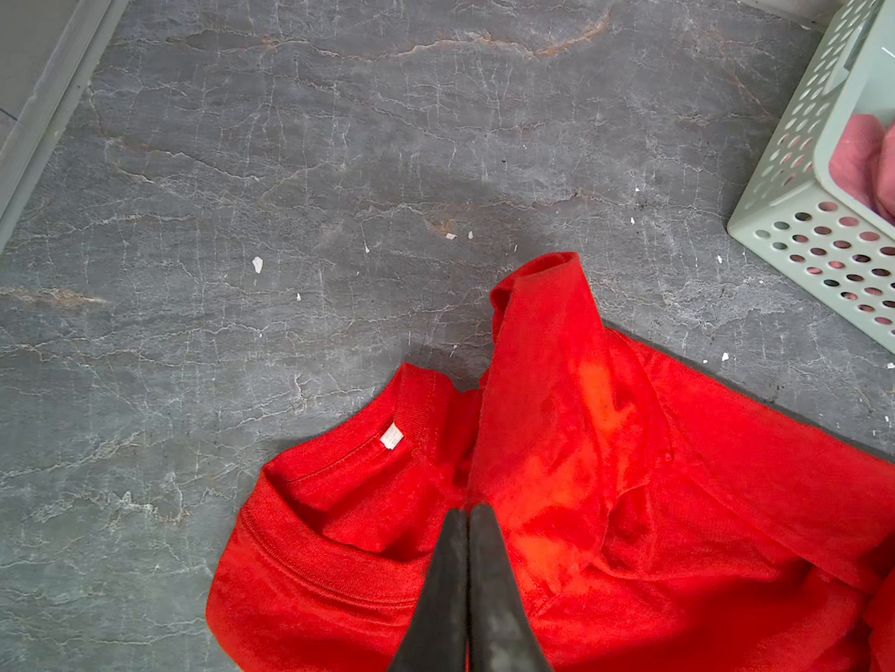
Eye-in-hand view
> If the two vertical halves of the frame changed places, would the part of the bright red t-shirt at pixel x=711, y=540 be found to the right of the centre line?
No.
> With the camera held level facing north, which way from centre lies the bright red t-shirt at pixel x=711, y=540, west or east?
East.
